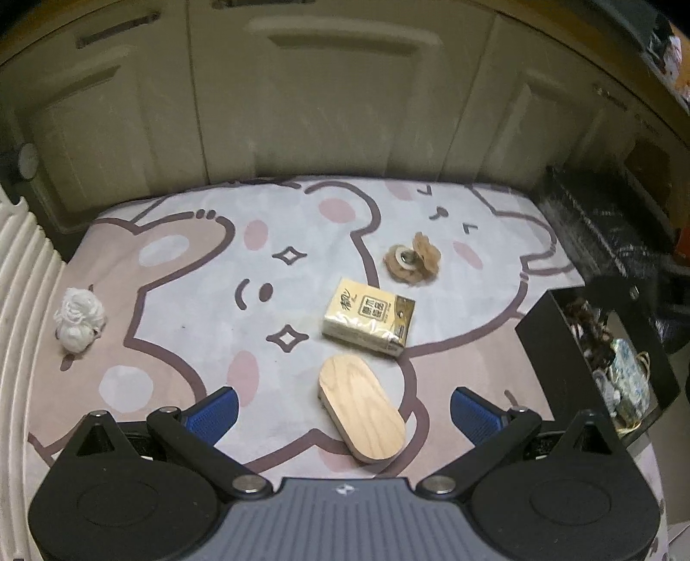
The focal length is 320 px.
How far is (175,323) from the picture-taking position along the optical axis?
282 mm

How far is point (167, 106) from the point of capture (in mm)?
283

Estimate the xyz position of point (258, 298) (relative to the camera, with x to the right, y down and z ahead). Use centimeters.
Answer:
(-8.3, -1.5, 30.6)

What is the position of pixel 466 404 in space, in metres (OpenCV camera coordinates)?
(0.051, 0.037, 0.123)

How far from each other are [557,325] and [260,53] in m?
0.42

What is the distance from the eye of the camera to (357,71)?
0.982ft

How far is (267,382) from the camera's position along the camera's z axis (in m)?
0.26

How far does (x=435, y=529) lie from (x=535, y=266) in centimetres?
43.8

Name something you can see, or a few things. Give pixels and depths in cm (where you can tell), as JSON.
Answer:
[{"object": "white flower clip", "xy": [79, 318], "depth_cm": 23.3}, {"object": "black box", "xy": [544, 332], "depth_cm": 27.9}, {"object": "bear-print mat", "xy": [181, 276], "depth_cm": 31.3}, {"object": "yellow tissue pack", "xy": [369, 316], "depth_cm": 27.7}, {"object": "white ribbed panel", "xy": [22, 268]}, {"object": "brown flower hair clip", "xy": [413, 262], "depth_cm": 33.5}]

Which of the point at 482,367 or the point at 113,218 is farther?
the point at 113,218

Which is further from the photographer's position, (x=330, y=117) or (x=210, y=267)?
(x=330, y=117)

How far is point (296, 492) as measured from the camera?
5.9cm

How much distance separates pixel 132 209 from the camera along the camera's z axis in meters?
0.36

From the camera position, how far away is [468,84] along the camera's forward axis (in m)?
0.32

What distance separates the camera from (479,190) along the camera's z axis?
454 mm

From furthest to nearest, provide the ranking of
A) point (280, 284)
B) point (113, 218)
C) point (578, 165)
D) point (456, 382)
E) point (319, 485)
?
point (578, 165) > point (113, 218) > point (280, 284) > point (456, 382) > point (319, 485)

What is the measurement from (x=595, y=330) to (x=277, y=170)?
0.44 meters

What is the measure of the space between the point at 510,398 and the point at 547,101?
43.3 cm
